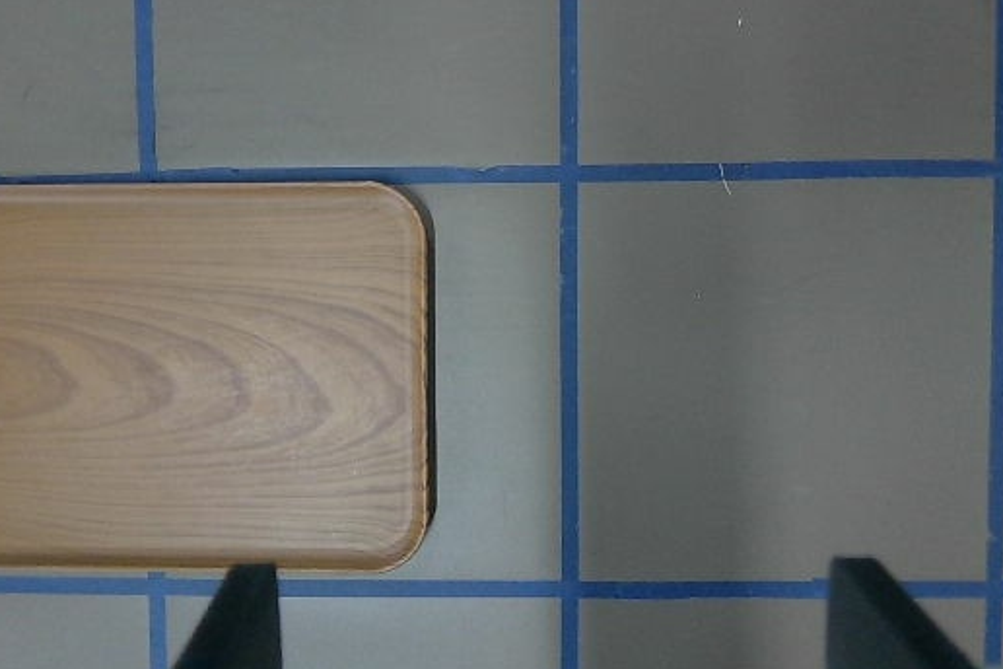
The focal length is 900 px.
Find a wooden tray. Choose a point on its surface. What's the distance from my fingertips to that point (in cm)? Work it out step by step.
Where the fingertips would meet: at (547, 583), depth: about 16.0 cm
Wooden tray: at (154, 374), depth: about 52.4 cm
Ahead = object depth - fingertip depth = 52.4 - 16.0 = 36.4 cm
Right of the fingertips: about -20.0 cm
Down from the fingertips: about 0.9 cm
Distance = sqrt(ahead^2 + right^2 + down^2) = sqrt(36.4^2 + (-20.0)^2 + 0.9^2) = 41.5 cm
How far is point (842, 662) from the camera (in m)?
0.142
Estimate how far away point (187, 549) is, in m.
0.528
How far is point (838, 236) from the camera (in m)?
0.509
